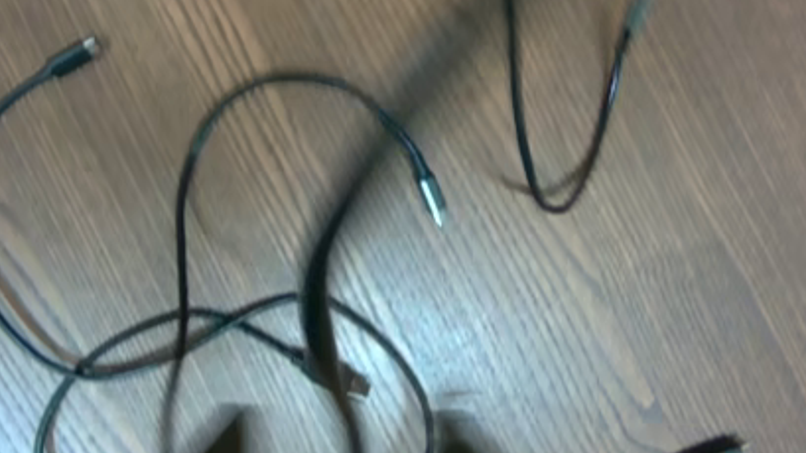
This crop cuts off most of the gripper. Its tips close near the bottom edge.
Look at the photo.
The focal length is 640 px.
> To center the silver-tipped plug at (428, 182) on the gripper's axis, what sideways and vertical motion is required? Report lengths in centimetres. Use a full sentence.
It's 4.7 cm right and 7.8 cm down in the gripper's frame.
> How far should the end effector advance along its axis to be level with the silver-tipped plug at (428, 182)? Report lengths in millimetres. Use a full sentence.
The along-axis distance from the fingertips to the silver-tipped plug at (428, 182) works out to 276 mm.
